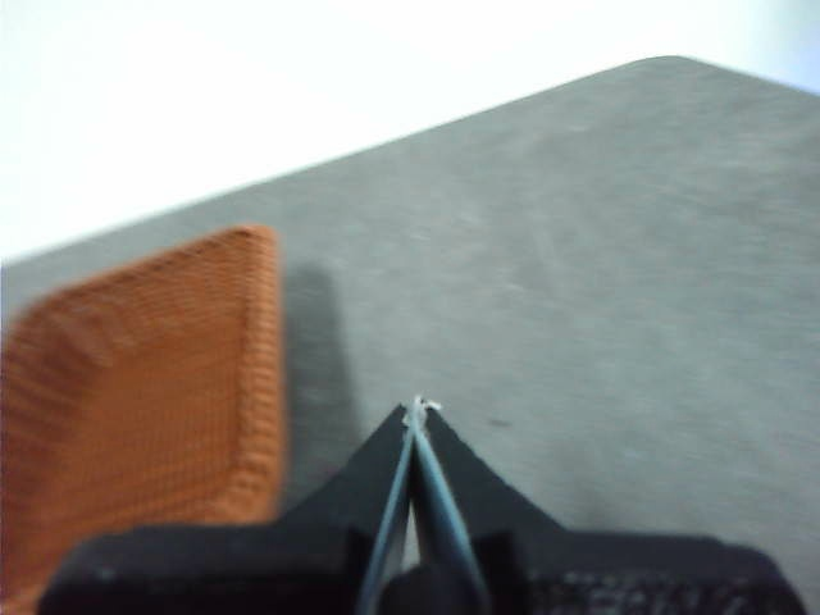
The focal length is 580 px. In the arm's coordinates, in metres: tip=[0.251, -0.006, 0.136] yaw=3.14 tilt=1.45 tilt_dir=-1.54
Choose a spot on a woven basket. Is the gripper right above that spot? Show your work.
Woven basket: at (144, 400)
Spot straight below the gripper: below the image
Gap right in the image ~ -0.204 m
Gap up in the image ~ 0.187 m
Image right, in the arm's axes = (cos(yaw), sin(yaw)) = (cos(3.14), sin(3.14)) = (-1.000, 0.002)
Image up, in the arm's axes = (-sin(yaw), cos(yaw)) = (-0.002, -1.000)
Move = gap right * image right + gap up * image up = -0.204 * (-1.000, 0.002) + 0.187 * (-0.002, -1.000) = (0.204, -0.187) m
New position = tip + move = (0.251, -0.006) + (0.204, -0.187) = (0.455, -0.193) m
Length of the move = sqrt(0.204**2 + (-0.187)**2) = 0.277 m
Lined up (within 0.02 m)? 0.277 >= 0.02, so no
